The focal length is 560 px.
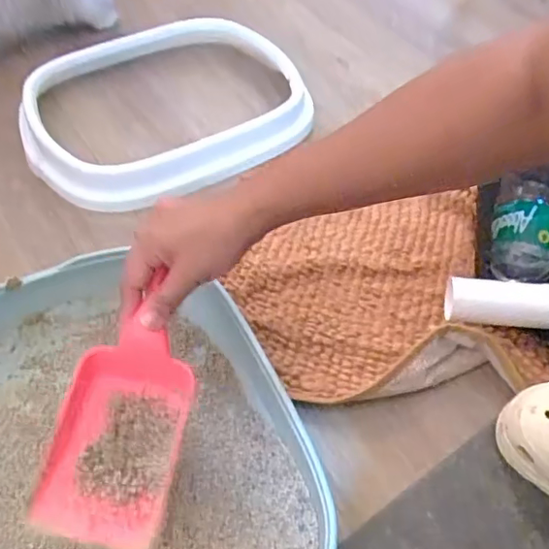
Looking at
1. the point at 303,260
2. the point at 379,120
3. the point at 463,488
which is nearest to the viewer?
the point at 379,120

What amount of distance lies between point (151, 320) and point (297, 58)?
1.881ft

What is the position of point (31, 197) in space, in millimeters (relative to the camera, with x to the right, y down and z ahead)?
(-300, -95, 696)

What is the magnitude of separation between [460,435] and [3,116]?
0.70 m

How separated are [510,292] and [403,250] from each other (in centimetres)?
14.7

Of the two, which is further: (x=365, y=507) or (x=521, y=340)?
(x=521, y=340)

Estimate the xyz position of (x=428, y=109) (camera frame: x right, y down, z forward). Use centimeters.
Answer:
(10.0, -10.8, 36.8)

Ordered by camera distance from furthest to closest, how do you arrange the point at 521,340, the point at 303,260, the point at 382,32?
the point at 382,32 > the point at 303,260 > the point at 521,340

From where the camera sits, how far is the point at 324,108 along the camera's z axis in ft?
2.71

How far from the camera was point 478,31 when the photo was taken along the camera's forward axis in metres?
1.15

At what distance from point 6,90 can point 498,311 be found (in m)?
0.70

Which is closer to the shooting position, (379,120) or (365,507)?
(379,120)

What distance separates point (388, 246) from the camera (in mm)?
680

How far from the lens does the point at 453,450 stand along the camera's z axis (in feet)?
1.74

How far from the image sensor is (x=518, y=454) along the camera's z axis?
0.50 metres

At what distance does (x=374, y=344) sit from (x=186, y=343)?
196 millimetres

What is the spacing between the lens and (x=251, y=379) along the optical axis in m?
0.53

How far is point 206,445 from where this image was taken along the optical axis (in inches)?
20.11

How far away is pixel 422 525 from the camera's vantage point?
1.578 feet

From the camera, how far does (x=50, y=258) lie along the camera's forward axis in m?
0.67

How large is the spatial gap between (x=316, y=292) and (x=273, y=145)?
0.733 feet

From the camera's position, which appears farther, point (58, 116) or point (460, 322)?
point (58, 116)

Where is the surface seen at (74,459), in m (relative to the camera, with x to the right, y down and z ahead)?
(-0.141, 0.131, 0.399)
